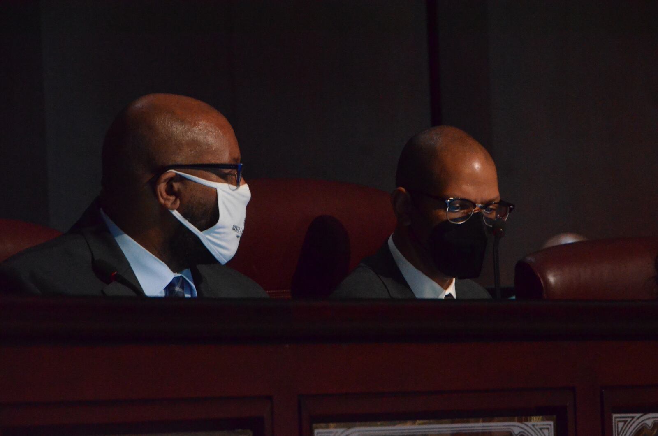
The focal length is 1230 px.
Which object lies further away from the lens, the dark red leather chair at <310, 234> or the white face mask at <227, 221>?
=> It would be the dark red leather chair.
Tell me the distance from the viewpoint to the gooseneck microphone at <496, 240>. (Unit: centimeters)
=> About 185.8 centimeters from the camera.
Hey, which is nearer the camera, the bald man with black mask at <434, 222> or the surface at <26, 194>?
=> That would be the bald man with black mask at <434, 222>.
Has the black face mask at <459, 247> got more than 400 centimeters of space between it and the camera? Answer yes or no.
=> no
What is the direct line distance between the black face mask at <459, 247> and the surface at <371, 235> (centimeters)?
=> 24.6 centimeters or so.
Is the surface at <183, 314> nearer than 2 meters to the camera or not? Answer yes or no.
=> yes
